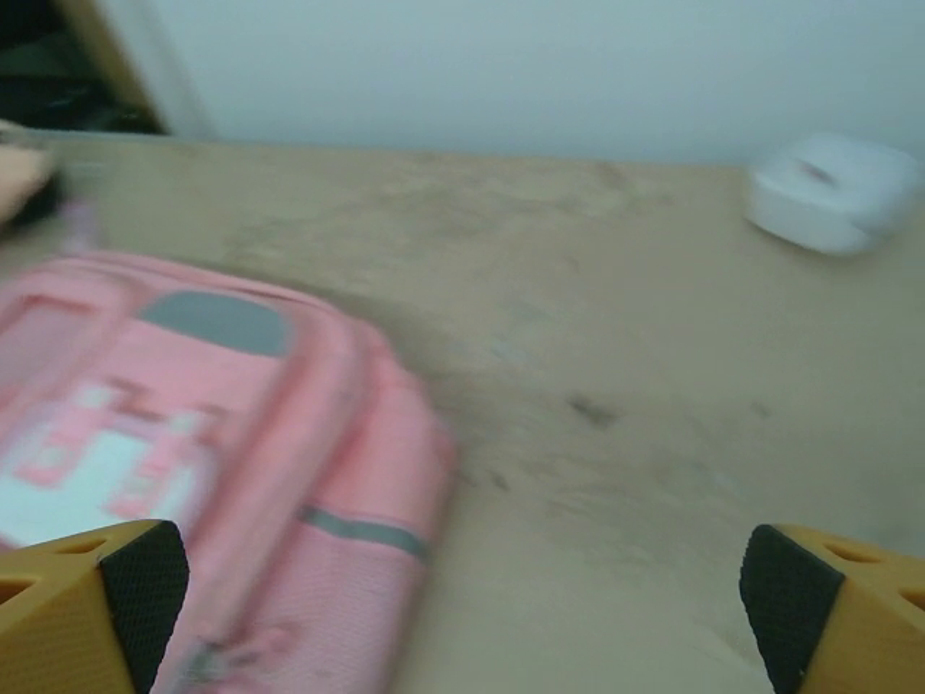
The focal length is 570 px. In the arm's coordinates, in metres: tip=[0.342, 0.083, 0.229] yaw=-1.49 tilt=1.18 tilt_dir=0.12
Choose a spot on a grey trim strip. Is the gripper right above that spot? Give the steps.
Grey trim strip: at (390, 535)
Spot straight below the gripper: below the image
Gap right in the image ≈ -0.055 m
Gap up in the image ≈ 0.074 m
Image right, in the arm's axes = (cos(yaw), sin(yaw)) = (cos(-1.49), sin(-1.49)) = (0.081, -0.997)
Image up, in the arm's axes = (-sin(yaw), cos(yaw)) = (0.997, 0.081)
Move = gap right × image right + gap up × image up = -0.055 × (0.081, -0.997) + 0.074 × (0.997, 0.081) = (0.069, 0.061) m
New position = tip + move = (0.342, 0.083) + (0.069, 0.061) = (0.411, 0.144) m
Distance to move = √(0.069² + 0.061²) = 0.092 m
Lined up (within 0.02 m)? 0.092 ≥ 0.02, so no
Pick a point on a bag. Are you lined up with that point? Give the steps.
Bag: at (213, 404)
Spot straight below the gripper: below the image
Gap right in the image ≈ -0.138 m
Gap up in the image ≈ 0.125 m
Image right, in the arm's axes = (cos(yaw), sin(yaw)) = (cos(-1.49), sin(-1.49)) = (0.081, -0.997)
Image up, in the arm's axes = (-sin(yaw), cos(yaw)) = (0.997, 0.081)
Move = gap right × image right + gap up × image up = -0.138 × (0.081, -0.997) + 0.125 × (0.997, 0.081) = (0.113, 0.148) m
New position = tip + move = (0.342, 0.083) + (0.113, 0.148) = (0.455, 0.231) m
Distance to move = √(0.113² + 0.148²) = 0.186 m
Lined up (within 0.02 m)? 0.186 ≥ 0.02, so no
